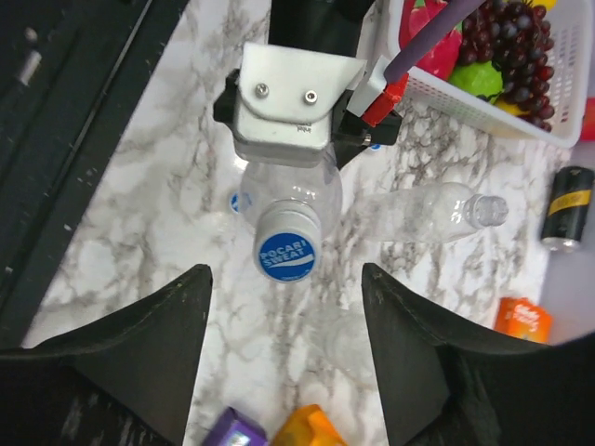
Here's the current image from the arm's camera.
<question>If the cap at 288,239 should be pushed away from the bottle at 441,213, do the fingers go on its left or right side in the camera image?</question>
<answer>right</answer>
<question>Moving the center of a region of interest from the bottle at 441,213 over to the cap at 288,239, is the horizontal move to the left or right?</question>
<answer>left</answer>
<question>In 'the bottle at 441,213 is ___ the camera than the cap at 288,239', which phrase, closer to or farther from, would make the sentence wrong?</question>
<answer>closer to</answer>
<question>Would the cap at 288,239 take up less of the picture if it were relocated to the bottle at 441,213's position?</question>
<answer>yes</answer>
